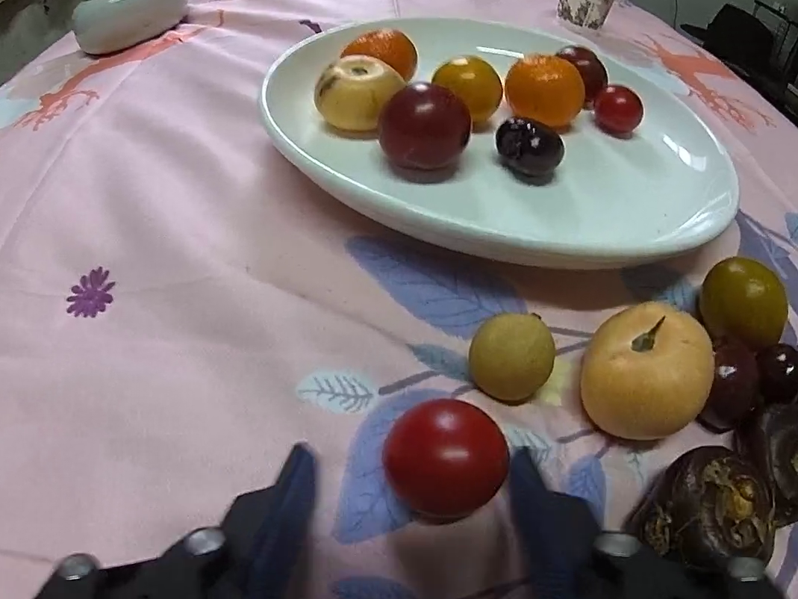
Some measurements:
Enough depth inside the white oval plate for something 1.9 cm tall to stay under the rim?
yes

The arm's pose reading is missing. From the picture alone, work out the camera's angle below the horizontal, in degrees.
approx. 50 deg

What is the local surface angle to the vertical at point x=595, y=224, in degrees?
approx. 88 deg

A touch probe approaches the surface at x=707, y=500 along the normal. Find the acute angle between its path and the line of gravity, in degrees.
approx. 13 deg

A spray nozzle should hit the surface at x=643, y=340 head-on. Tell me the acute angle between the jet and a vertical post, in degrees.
approx. 24 deg

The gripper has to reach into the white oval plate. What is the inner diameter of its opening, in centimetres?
approx. 24.7 cm

